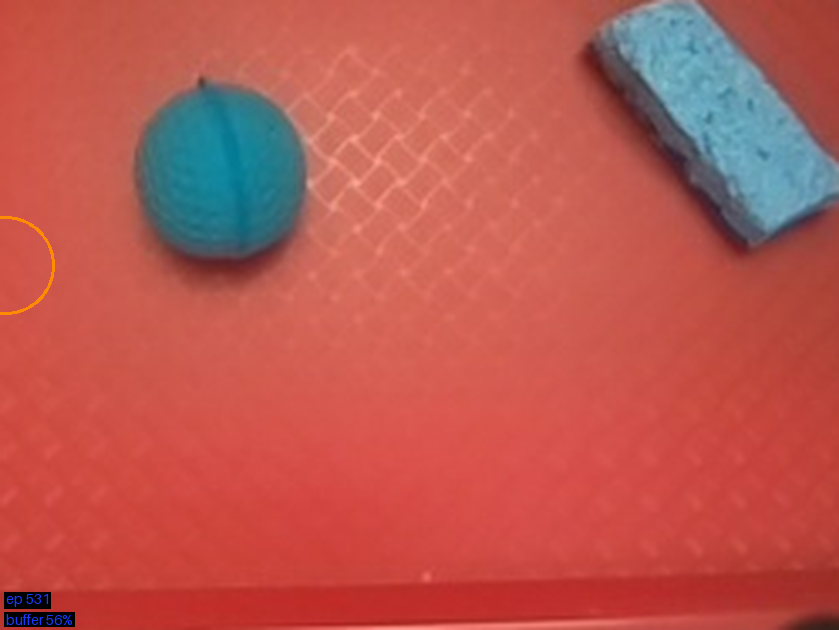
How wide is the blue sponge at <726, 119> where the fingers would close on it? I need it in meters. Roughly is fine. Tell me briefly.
Best guess: 0.03 metres.
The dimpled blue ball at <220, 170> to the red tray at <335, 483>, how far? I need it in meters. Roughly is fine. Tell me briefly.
Estimated: 0.08 metres.
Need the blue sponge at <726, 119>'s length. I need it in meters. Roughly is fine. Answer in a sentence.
My estimate is 0.07 metres.
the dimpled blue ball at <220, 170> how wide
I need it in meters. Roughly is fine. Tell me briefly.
0.04 metres
